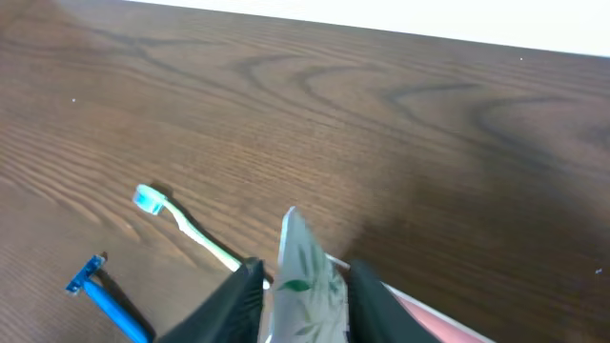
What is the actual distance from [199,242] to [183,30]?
13.06 inches

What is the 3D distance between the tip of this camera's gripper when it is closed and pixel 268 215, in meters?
0.225

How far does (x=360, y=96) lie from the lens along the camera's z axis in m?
0.358

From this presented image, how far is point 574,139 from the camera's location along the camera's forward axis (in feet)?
0.964

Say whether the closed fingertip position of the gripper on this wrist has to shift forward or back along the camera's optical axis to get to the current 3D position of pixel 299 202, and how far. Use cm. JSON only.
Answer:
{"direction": "forward", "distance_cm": 22.2}

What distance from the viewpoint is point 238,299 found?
0.220ft

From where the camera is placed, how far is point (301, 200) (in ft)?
1.042

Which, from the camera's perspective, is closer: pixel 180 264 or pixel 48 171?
pixel 180 264

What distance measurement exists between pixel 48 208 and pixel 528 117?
549mm

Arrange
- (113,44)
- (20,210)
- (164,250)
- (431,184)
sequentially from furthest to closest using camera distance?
(113,44)
(20,210)
(164,250)
(431,184)

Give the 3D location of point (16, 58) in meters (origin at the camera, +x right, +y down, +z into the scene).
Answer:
(-0.474, -0.185, 0.510)

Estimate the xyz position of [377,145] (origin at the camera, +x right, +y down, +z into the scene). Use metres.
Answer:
(0.080, -0.026, 0.328)

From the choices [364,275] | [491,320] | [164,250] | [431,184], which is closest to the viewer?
[364,275]

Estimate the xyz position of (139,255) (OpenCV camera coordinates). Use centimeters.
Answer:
(-17.1, 9.0, 32.3)

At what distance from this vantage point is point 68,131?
1.370 ft

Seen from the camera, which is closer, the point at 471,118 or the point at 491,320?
the point at 491,320

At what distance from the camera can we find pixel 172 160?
1.205ft

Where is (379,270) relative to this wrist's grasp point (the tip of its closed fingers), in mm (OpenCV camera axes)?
(70, 55, 182)

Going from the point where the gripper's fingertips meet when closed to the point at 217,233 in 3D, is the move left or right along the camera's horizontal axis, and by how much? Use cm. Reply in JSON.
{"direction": "left", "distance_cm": 8.7}

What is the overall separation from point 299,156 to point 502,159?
0.202m

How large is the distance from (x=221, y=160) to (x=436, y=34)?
0.295 metres

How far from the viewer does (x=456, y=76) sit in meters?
0.346

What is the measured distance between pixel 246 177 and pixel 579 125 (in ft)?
1.109

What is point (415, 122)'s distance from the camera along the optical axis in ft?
1.088

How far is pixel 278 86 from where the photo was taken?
1.265 ft

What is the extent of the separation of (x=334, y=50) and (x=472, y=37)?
16.1 centimetres

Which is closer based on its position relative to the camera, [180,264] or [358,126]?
[180,264]
